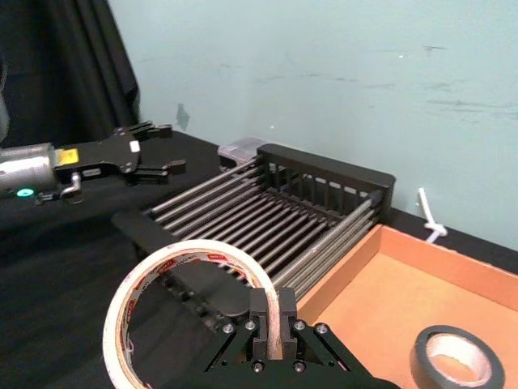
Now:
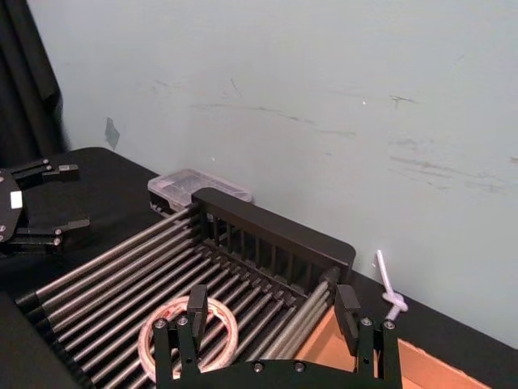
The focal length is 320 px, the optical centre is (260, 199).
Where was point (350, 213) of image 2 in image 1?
[393, 157]
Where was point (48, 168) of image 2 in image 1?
[151, 127]
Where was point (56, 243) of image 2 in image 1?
[164, 174]
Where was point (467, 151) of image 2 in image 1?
[493, 84]
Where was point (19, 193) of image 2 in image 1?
[136, 141]
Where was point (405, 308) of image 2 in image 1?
[444, 233]
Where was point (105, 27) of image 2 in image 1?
[178, 24]
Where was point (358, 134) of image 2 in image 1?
[397, 84]
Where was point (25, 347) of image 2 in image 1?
[155, 233]
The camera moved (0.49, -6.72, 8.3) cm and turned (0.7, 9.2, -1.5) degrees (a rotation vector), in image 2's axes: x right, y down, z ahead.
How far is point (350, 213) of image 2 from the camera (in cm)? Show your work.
Same point in image 1: (393, 157)
Lens distortion: small
Without the rotation = (393, 157) rotated by (-0.7, -9.2, 1.5) degrees = (337, 166)
Parallax in y = 166 − 213 = -47 px
Pixels from centre = 166 − 199 = -33 px
Depth = (focal length × move down − pixels from centre × move ahead) ÷ parallax = (320 × (-6.72) − (-33) × 8.3) ÷ (-47) = (-2150.4 − (-273.9)) ÷ (-47) = -1876.5 ÷ (-47) = 39.9 cm
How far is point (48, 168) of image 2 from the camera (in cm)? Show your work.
Same point in image 1: (151, 127)
Lens distortion: small
Without the rotation = (151, 127) rotated by (-0.7, -9.2, 1.5) degrees = (92, 122)
Parallax in y = 122 − 168 = -46 px
Pixels from centre = 122 − 199 = -77 px
Depth = (focal length × move down − pixels from centre × move ahead) ÷ parallax = (320 × (-6.72) − (-77) × 8.3) ÷ (-46) = (-2150.4 − (-639.1)) ÷ (-46) = -1511.3 ÷ (-46) = 32.9 cm
